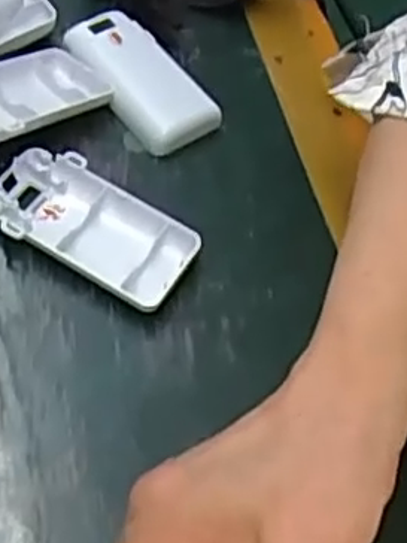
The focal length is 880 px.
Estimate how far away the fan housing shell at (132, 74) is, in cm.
46.1
